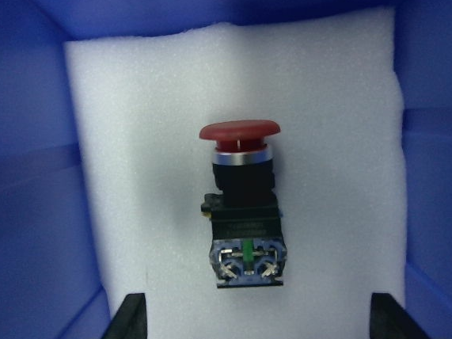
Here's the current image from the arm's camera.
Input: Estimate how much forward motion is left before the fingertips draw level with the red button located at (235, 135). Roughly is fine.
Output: ~0.01m
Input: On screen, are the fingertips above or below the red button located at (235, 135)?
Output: below
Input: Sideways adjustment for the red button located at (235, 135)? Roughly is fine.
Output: left: 0.01m
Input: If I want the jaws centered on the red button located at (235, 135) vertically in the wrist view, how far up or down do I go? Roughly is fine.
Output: up: 0.07m
